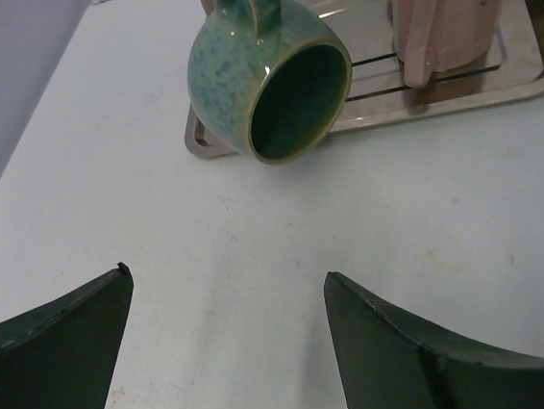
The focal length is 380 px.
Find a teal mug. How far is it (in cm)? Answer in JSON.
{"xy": [269, 72], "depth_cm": 22.3}
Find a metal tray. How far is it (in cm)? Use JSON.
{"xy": [510, 72], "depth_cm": 30.7}
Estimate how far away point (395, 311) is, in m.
0.101
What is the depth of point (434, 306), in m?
0.264
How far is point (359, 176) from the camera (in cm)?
32.8
